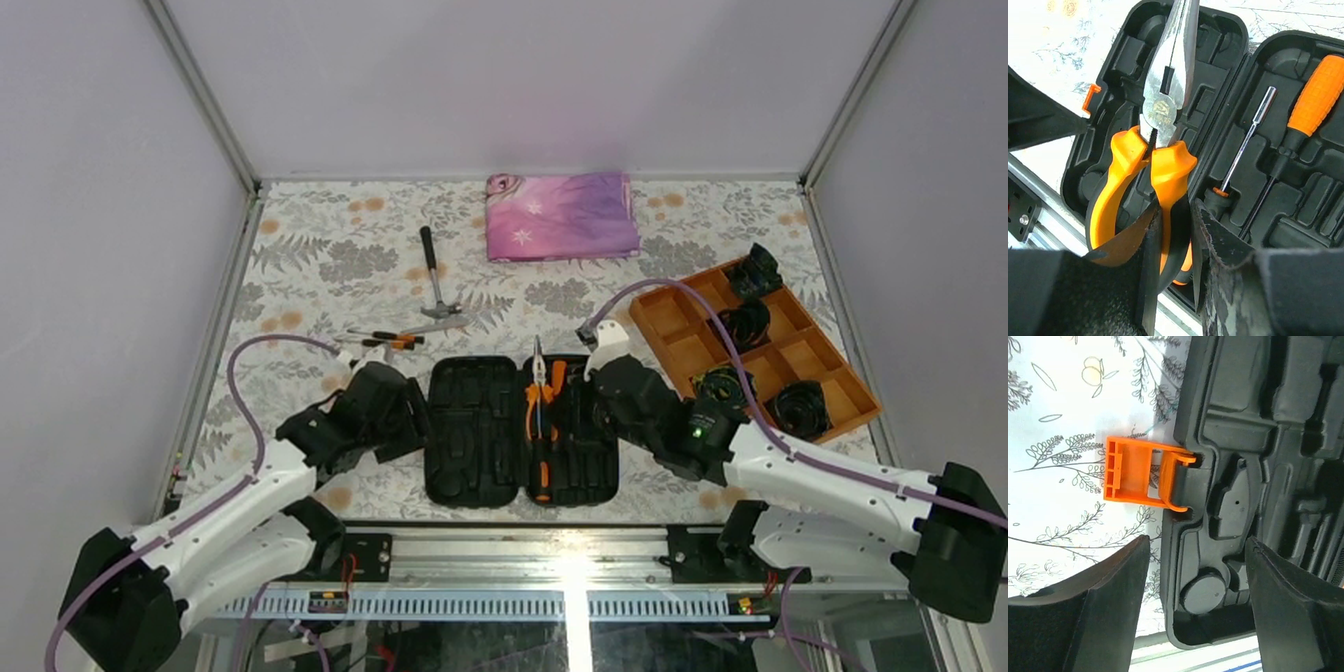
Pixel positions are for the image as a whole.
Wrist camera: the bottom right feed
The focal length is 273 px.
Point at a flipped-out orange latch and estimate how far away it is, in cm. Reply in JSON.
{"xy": [1137, 469], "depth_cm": 16.2}
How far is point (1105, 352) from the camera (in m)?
0.136
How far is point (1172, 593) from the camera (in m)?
0.177
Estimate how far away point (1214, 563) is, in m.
0.203
